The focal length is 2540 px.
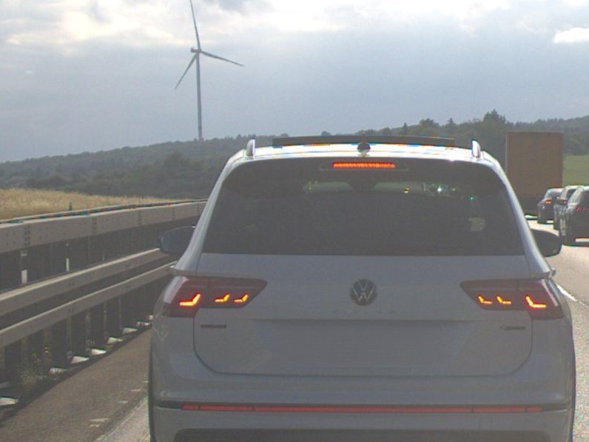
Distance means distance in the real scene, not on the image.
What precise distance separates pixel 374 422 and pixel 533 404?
0.64 m

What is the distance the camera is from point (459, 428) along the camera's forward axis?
1026cm

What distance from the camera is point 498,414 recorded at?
10.1m

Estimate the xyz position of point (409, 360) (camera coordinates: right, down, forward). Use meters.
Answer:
(0.46, 0.55, 10.10)

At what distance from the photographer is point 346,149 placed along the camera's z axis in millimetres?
12232

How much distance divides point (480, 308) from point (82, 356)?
11.9 metres

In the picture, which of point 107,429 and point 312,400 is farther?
point 107,429

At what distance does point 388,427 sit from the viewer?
33.4ft

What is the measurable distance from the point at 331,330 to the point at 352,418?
39 cm

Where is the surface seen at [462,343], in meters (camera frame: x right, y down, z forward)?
(0.67, 0.49, 10.16)

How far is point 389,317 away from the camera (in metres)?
10.2

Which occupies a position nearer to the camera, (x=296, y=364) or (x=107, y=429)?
(x=296, y=364)

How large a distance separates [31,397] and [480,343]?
8761 mm

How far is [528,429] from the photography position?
10.1m

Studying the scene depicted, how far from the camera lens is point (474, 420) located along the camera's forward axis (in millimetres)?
10111

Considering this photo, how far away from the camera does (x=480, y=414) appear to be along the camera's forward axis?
33.1 ft

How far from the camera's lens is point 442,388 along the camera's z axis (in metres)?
10.4

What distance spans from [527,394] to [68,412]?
699 centimetres

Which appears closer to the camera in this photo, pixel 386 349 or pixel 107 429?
pixel 386 349

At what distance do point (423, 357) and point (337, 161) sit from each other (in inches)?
36.1

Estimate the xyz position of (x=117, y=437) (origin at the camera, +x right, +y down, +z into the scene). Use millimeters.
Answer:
(-1031, 1254, 14829)
